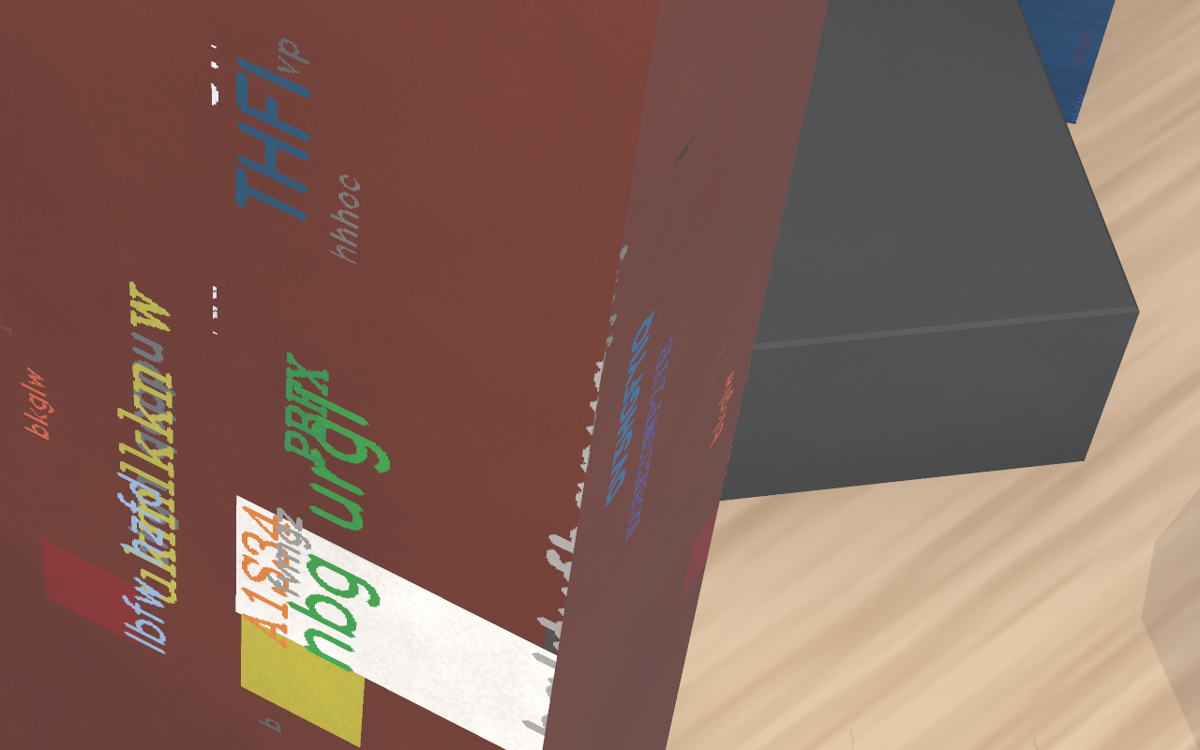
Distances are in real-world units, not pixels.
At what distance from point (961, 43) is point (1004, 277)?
0.197 feet

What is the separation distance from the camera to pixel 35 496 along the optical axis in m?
0.440

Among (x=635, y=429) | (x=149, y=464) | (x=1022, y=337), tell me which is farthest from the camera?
(x=1022, y=337)

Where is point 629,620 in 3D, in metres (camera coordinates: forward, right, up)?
(0.439, 0.004, -0.035)

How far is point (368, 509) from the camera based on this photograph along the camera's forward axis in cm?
40.0

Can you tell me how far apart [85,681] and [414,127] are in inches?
6.44

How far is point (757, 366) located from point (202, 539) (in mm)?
158

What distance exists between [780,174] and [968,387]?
7.31 inches

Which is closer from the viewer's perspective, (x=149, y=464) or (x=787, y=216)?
(x=149, y=464)

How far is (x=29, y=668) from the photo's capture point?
1.574 feet

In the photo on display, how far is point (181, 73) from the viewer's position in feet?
1.161

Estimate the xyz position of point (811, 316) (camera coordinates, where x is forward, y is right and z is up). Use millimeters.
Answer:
(559, 38, 11)

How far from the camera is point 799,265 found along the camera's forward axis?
566mm

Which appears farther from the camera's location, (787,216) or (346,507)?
(787,216)

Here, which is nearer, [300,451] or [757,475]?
[300,451]

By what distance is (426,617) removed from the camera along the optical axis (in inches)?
16.21

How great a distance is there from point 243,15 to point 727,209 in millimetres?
70

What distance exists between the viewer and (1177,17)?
686mm

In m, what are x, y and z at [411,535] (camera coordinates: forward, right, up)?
(0.399, -0.025, -0.021)

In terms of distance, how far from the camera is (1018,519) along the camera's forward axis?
596 millimetres

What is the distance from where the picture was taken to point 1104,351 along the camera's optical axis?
576 millimetres

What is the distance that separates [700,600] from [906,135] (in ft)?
0.320

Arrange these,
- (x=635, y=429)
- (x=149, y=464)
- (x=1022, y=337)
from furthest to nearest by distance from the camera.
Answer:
(x=1022, y=337) > (x=149, y=464) > (x=635, y=429)
